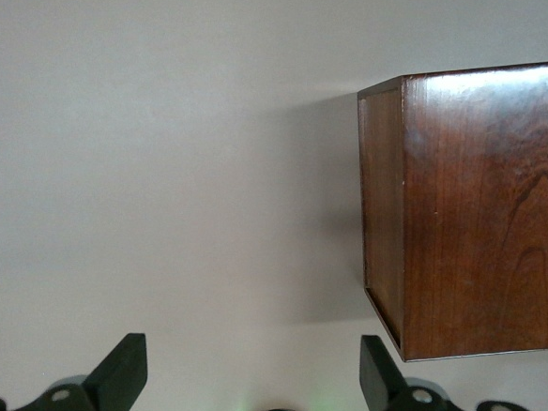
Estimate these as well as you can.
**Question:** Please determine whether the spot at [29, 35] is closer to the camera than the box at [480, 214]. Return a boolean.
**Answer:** false

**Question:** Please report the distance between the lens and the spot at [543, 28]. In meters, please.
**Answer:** 0.572 meters

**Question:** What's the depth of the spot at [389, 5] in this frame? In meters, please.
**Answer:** 0.566 meters

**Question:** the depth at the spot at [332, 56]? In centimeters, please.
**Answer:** 58.2 centimeters

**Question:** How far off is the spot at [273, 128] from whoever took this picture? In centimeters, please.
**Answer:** 60.6 centimeters

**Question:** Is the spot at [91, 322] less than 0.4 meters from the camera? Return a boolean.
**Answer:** false

